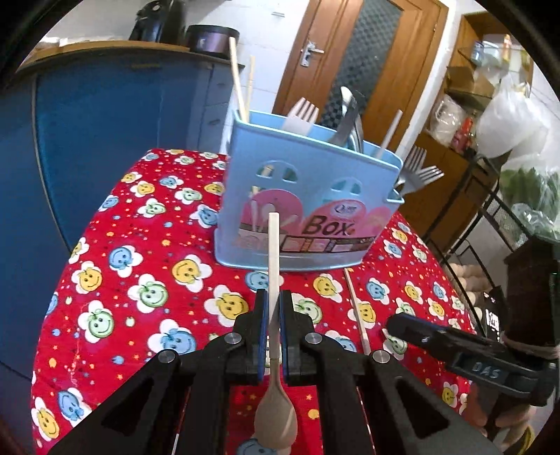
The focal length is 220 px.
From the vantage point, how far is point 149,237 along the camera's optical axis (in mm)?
212

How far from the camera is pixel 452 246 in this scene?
0.634m

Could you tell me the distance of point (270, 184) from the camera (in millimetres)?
159

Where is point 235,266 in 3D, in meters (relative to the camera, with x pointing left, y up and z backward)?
(0.042, -0.028, -0.218)

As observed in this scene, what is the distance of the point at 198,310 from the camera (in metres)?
0.172

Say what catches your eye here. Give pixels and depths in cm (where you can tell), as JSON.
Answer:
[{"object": "blue utensil box", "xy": [308, 196], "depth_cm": 16.9}, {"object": "table", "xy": [140, 280], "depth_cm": 17.4}, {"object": "blue cabinet", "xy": [105, 140], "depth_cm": 38.8}, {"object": "beige spoon", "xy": [273, 252], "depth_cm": 12.1}, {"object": "wooden door", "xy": [350, 52]}]

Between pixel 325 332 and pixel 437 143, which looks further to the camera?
pixel 437 143

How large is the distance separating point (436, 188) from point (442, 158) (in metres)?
0.167

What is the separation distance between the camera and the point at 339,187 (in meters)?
0.169

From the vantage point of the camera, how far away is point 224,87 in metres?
1.004

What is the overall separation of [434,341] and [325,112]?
1387 mm

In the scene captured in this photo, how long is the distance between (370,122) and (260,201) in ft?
4.537

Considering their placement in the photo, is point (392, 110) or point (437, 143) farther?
point (392, 110)

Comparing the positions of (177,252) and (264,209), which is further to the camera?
(177,252)

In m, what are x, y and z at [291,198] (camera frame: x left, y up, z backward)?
(-0.012, 0.033, -0.168)

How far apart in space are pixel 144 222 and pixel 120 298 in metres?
0.103

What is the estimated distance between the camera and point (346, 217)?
192 millimetres

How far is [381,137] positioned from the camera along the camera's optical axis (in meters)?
1.208
